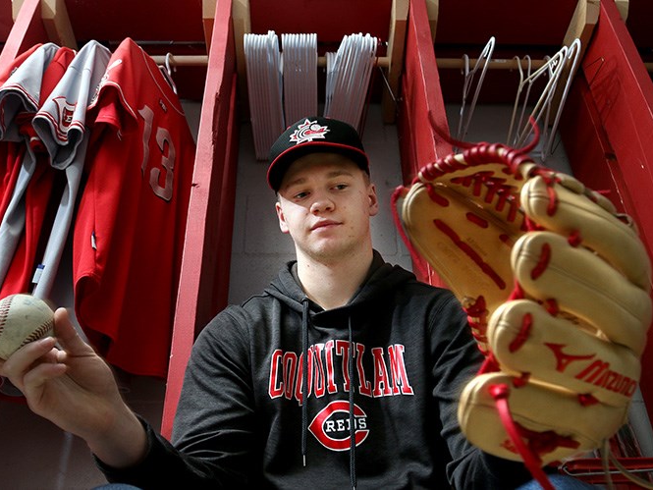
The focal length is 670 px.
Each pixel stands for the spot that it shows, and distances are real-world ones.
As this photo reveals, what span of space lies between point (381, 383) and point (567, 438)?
0.42 m

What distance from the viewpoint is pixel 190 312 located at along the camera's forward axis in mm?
1235

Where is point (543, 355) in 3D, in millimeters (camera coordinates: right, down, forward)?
(215, 110, 670)

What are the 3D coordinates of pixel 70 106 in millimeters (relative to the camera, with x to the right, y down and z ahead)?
(-561, -303, 1455)

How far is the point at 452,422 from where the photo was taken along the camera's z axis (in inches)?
39.3

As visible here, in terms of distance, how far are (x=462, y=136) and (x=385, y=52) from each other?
33 centimetres

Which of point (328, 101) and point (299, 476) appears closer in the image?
point (299, 476)

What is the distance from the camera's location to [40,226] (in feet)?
4.45

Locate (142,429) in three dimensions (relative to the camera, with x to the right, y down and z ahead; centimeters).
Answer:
(-24, 24, 86)

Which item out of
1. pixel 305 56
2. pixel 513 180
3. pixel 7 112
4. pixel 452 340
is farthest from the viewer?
pixel 305 56

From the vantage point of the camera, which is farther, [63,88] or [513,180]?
[63,88]

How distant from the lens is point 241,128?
199cm

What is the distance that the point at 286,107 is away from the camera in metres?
1.80

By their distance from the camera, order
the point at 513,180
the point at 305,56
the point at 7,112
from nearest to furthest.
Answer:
the point at 513,180 → the point at 7,112 → the point at 305,56

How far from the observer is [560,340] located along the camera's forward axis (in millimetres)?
673

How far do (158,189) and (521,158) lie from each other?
966mm

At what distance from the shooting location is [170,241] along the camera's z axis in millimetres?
1511

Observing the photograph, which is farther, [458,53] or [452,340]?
[458,53]

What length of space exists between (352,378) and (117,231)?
613 millimetres

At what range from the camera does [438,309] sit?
117 cm

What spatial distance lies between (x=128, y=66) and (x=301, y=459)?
1001 mm

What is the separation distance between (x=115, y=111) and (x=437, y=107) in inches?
27.8

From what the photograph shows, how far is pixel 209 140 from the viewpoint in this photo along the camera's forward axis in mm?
1465
